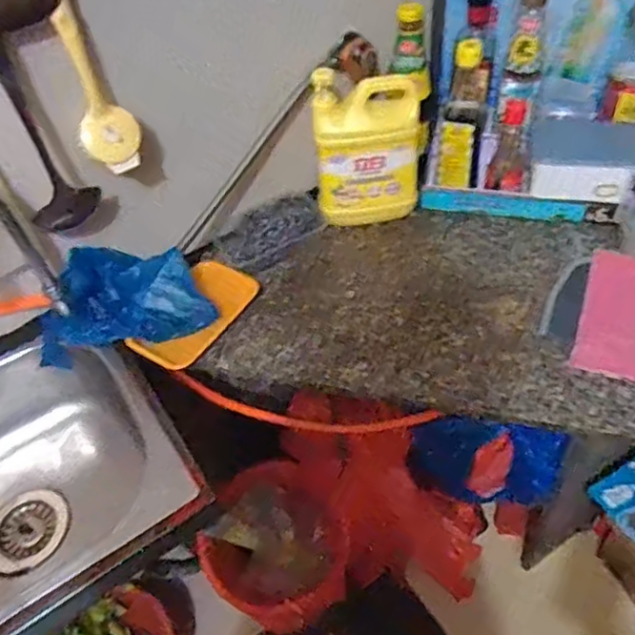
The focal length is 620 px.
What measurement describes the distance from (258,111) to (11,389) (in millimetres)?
506

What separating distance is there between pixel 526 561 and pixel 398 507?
1.275ft

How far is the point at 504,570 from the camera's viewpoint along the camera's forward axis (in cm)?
134.2

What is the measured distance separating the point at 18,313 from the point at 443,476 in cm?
75.1

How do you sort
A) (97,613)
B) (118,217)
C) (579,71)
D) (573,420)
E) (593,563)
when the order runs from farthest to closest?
(593,563) > (97,613) > (579,71) > (118,217) > (573,420)

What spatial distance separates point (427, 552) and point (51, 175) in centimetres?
86.9

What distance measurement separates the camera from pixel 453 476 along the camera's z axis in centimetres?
111.9

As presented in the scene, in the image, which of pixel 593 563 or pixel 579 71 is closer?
pixel 579 71

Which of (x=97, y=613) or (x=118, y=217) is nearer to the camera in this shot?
(x=118, y=217)

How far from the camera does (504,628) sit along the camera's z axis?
131.8cm

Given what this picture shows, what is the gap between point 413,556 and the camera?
3.704ft

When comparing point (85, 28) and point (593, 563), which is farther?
point (593, 563)

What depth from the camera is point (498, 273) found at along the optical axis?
34.43 inches

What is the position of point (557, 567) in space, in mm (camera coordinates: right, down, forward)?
(493, 513, 1325)

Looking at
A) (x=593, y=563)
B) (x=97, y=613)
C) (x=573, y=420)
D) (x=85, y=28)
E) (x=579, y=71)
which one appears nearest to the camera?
(x=85, y=28)

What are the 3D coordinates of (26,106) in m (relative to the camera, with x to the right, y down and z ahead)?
(-0.307, -0.223, 0.634)

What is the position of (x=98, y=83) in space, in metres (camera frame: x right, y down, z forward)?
(-0.236, -0.253, 0.652)

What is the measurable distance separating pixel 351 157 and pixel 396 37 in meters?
0.186

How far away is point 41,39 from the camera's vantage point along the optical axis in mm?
586

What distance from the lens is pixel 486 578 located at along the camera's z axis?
1340 millimetres

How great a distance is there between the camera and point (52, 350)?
0.837 metres

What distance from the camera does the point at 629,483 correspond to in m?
1.067

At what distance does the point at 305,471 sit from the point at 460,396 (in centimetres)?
49.6
